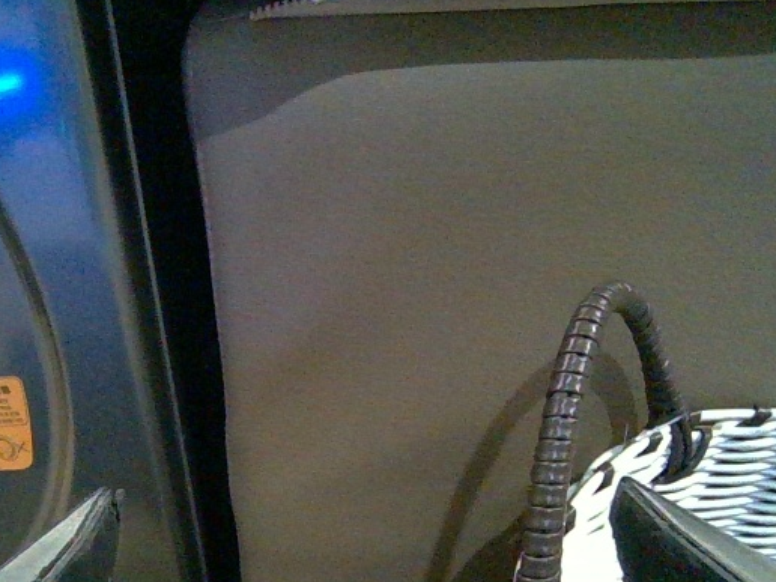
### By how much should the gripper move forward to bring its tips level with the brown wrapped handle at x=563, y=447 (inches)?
2.4 inches

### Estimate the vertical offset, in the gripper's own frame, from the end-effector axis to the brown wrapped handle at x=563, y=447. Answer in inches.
Down: 1.5 inches

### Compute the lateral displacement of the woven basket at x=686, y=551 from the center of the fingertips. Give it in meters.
Right: 0.045 meters

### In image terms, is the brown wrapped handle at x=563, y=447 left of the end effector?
Nope

